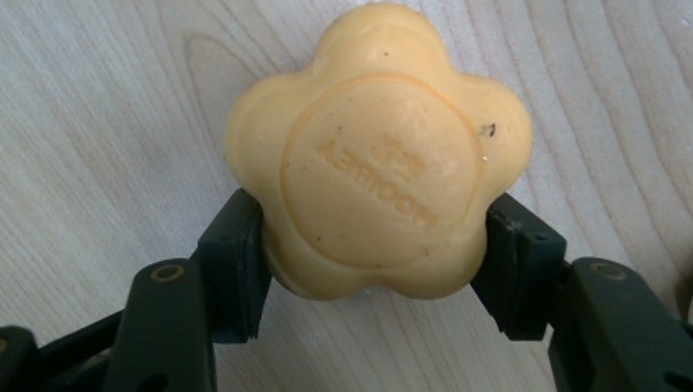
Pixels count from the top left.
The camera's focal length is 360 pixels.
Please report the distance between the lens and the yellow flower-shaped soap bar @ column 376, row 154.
Seen from the camera, the yellow flower-shaped soap bar @ column 376, row 154 lies at a depth of 68 mm.

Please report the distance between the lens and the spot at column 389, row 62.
Seen from the camera, the spot at column 389, row 62 lies at a depth of 66 mm.

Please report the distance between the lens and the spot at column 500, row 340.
Seen from the camera, the spot at column 500, row 340 lies at a depth of 117 mm.

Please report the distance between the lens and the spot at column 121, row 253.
Seen from the camera, the spot at column 121, row 253 lies at a depth of 108 mm.

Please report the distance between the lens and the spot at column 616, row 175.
Seen from the camera, the spot at column 616, row 175 lies at a depth of 105 mm.

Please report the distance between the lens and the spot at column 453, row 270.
Seen from the camera, the spot at column 453, row 270 lies at a depth of 77 mm.

